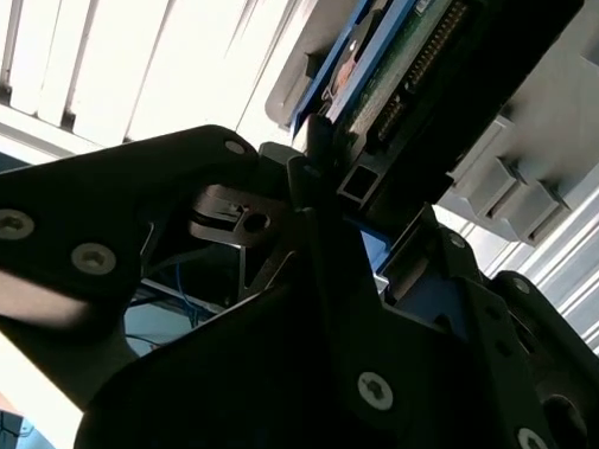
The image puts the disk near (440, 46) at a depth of 10.4 centimeters.
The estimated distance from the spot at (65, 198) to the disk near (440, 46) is 8.4 centimeters.
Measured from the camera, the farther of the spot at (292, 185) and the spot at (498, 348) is the spot at (292, 185).
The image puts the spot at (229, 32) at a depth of 26.8 centimeters.
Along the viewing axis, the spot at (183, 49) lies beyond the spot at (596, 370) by 17.5 centimeters.
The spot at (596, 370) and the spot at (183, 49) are 25.8 centimeters apart.
